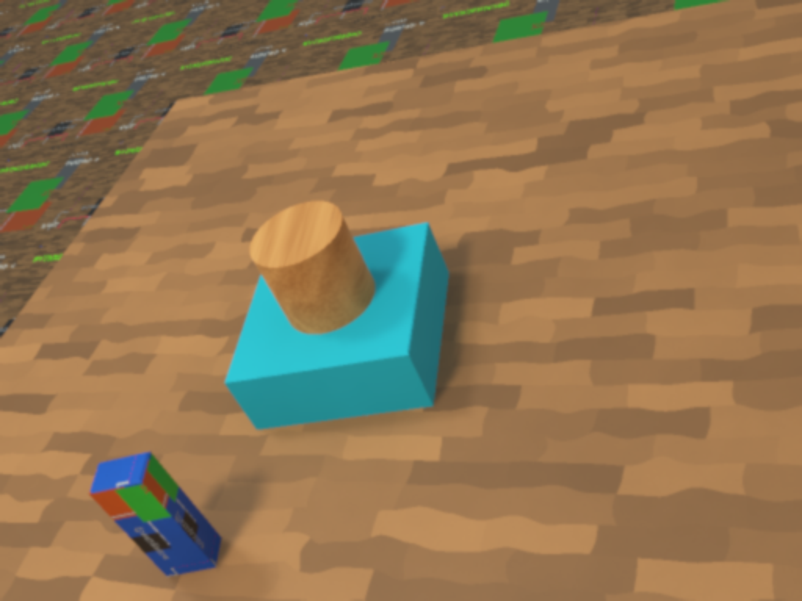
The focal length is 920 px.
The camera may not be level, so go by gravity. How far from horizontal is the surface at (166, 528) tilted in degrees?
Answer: 90 degrees
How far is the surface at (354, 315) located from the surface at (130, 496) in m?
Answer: 0.110 m
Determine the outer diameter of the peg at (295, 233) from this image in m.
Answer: 0.039 m
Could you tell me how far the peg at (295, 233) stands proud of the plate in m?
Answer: 0.037 m
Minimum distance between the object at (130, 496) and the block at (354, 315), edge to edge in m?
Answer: 0.052 m
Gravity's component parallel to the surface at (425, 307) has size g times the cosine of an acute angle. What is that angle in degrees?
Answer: 0 degrees
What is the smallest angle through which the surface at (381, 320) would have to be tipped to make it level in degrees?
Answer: 0 degrees
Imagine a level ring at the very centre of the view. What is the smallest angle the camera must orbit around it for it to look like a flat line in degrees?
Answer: 39 degrees
